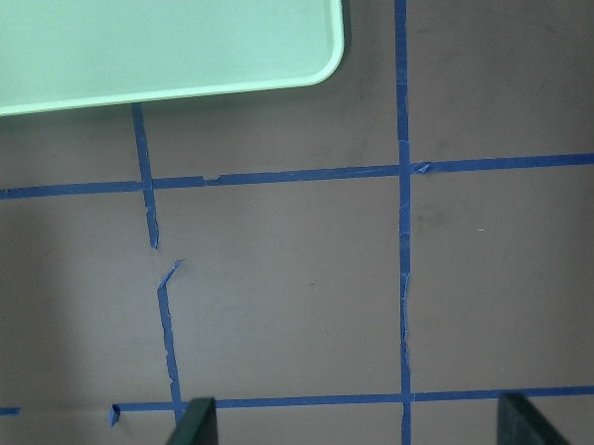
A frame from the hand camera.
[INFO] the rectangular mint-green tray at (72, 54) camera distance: 16.1 inches
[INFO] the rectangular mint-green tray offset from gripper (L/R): 9.2 inches to the left
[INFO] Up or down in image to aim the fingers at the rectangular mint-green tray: up
